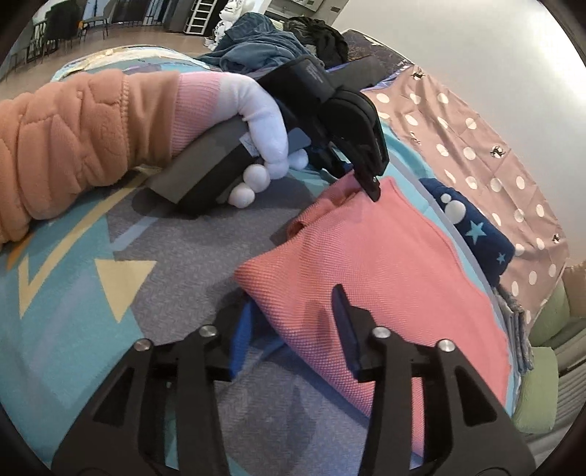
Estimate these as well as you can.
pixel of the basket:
no basket in this image
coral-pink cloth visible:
true
